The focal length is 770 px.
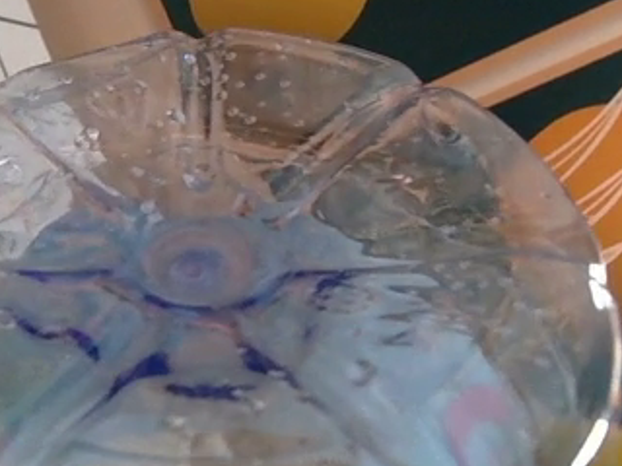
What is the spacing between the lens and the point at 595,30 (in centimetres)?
69.0

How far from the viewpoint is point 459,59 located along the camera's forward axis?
2.347ft

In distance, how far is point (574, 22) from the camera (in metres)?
0.693

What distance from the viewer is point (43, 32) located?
30.41 inches

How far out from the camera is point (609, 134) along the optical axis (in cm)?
70.2

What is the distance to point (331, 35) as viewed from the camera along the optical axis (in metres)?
0.733

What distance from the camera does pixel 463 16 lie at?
0.709m
